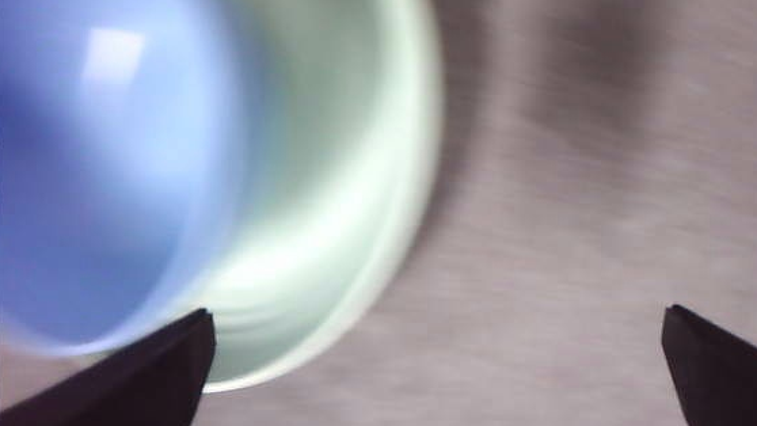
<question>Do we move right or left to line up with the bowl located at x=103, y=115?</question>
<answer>left</answer>
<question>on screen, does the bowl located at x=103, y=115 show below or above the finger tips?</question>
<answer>above</answer>
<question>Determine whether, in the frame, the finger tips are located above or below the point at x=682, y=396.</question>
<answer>above</answer>
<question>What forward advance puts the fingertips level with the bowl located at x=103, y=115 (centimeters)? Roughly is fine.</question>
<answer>13 cm</answer>
